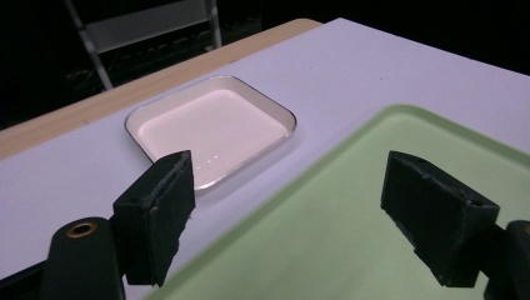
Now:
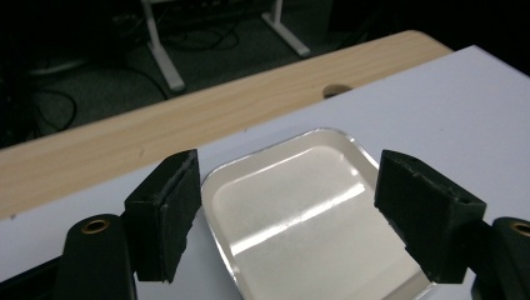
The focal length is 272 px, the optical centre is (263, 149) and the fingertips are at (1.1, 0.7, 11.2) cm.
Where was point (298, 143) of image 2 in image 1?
[201, 87]
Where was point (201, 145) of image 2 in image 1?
[130, 105]
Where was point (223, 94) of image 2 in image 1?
[150, 79]
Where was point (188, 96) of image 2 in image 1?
[122, 86]
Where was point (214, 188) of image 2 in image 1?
[139, 124]
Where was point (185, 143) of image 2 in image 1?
[120, 111]
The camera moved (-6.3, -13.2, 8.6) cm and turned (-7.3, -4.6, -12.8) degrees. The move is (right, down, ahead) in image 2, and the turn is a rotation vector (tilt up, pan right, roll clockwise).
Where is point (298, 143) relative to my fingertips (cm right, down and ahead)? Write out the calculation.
In image 1: (201, 87)
Lens distortion: small
With the camera's turn undone = (201, 87) rotated by (7.3, 4.6, 12.8) degrees = (241, 40)
Parallax in y = 40 − 143 = -103 px
Pixels from centre = 40 − 149 = -109 px
Depth = (focal length × move down − pixels from centre × move ahead) ÷ parallax = (272 × (-13.2) − (-109) × 8.6) ÷ (-103) = (-3590.4 − (-937.4)) ÷ (-103) = -2653 ÷ (-103) = 25.8 cm
Right of the camera = (x − centre x) × depth ÷ focal length = (298 − 263) × 25.8 ÷ 272 = 3.3 cm
Down from the camera = (y − centre y) × depth ÷ focal length = (143 − 149) × 25.8 ÷ 272 = -0.6 cm
Offset = (right, down, depth) − fingertips = (3.3, -0.6, 25.8) − (1.1, 0.7, 11.2) = (2.2, -1.3, 14.6) cm
Between the fingers? no
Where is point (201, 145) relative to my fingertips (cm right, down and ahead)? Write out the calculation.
In image 1: (130, 105)
Lens distortion: small
With the camera's turn undone = (130, 105) rotated by (7.3, 4.6, 12.8) degrees = (169, 44)
Parallax in y = 44 − 145 = -101 px
Pixels from centre = 44 − 149 = -105 px
Depth = (focal length × move down − pixels from centre × move ahead) ÷ parallax = (272 × (-13.2) − (-105) × 8.6) ÷ (-101) = (-3590.4 − (-903)) ÷ (-101) = -2687.4 ÷ (-101) = 26.6 cm
Right of the camera = (x − centre x) × depth ÷ focal length = (201 − 263) × 26.6 ÷ 272 = -6.1 cm
Down from the camera = (y − centre y) × depth ÷ focal length = (145 − 149) × 26.6 ÷ 272 = -0.4 cm
Offset = (right, down, depth) − fingertips = (-6.1, -0.4, 26.6) − (1.1, 0.7, 11.2) = (-7.2, -1.1, 15.4) cm
Between the fingers? no
